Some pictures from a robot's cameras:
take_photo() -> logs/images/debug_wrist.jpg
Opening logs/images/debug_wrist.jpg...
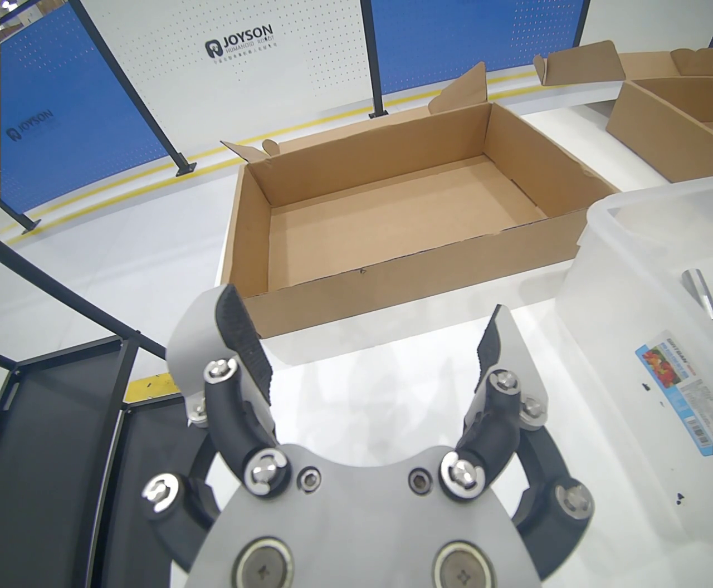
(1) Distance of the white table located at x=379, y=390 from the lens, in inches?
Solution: approx. 8.2in
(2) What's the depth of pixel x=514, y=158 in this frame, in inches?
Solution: approx. 12.4in
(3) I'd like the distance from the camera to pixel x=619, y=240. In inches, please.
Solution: approx. 5.4in
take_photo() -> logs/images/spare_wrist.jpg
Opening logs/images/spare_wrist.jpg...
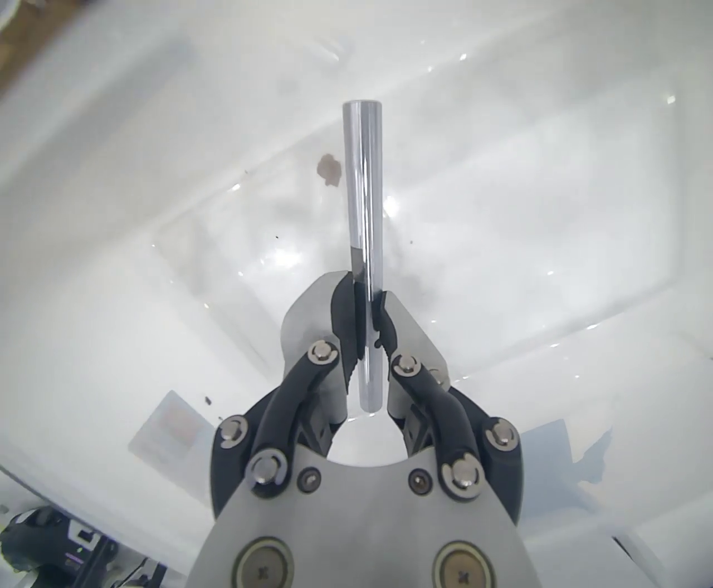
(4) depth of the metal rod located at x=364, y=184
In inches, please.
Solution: approx. 4.1in
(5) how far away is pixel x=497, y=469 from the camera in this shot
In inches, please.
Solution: approx. 2.5in
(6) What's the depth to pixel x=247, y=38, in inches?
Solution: approx. 4.1in
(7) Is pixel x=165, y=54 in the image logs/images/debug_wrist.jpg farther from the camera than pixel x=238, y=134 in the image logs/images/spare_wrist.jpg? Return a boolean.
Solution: true
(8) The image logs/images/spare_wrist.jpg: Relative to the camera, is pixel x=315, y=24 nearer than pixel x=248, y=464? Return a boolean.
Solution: false
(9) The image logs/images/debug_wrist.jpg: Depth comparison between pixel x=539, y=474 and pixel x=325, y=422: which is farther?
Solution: pixel x=325, y=422
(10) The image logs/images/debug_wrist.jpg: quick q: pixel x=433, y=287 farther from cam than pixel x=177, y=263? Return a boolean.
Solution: false
